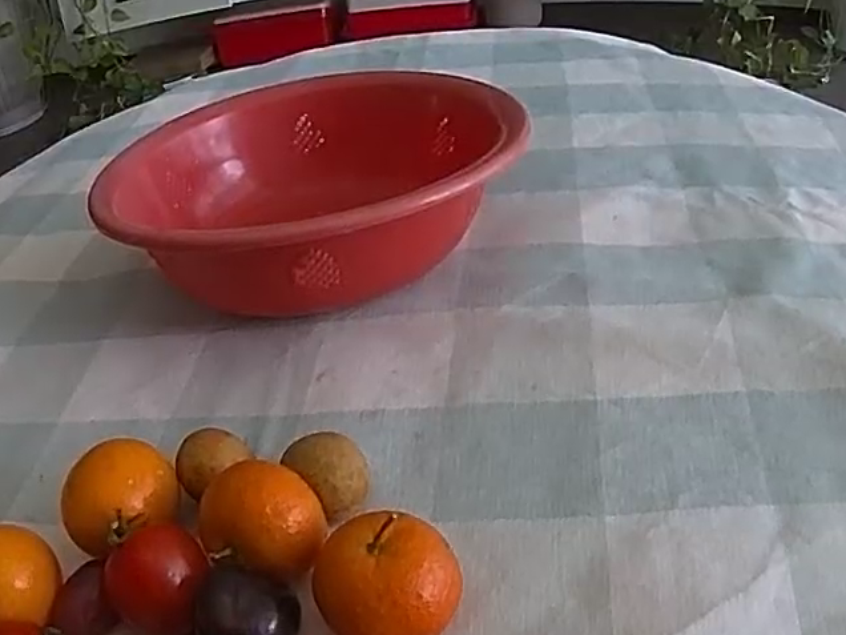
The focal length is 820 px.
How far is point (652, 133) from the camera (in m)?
0.453
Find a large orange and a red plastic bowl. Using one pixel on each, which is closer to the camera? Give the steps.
Large orange: at (390, 570), depth ~ 20.0 cm
Red plastic bowl: at (323, 192), depth ~ 40.9 cm
Compare the depths: 20.0 < 40.9
Answer: large orange
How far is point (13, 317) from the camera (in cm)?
35.1
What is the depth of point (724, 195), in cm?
39.2
